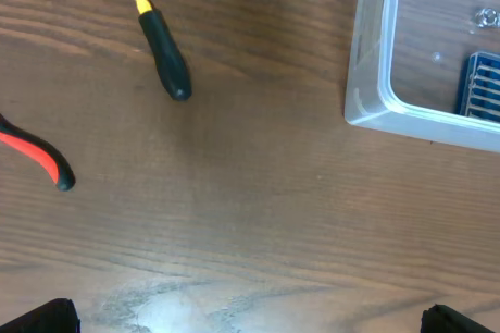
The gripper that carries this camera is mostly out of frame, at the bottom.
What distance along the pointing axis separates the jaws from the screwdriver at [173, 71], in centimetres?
roughly 23.9 centimetres
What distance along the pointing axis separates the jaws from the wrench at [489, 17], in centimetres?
roughly 31.5 centimetres
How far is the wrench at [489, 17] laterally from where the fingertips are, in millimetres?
right by 233 millimetres
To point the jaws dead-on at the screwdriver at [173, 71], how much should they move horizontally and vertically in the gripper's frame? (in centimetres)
left by 6.5 centimetres, up by 3.7 centimetres
